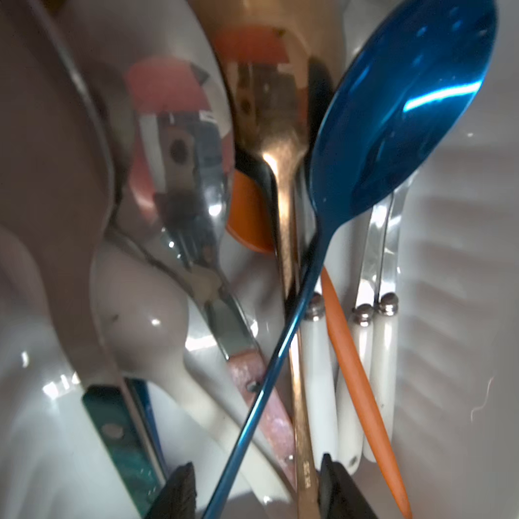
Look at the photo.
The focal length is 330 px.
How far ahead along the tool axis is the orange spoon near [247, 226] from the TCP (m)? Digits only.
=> 0.030
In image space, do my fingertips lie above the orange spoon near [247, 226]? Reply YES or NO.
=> NO
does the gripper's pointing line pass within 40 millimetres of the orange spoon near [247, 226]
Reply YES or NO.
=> NO
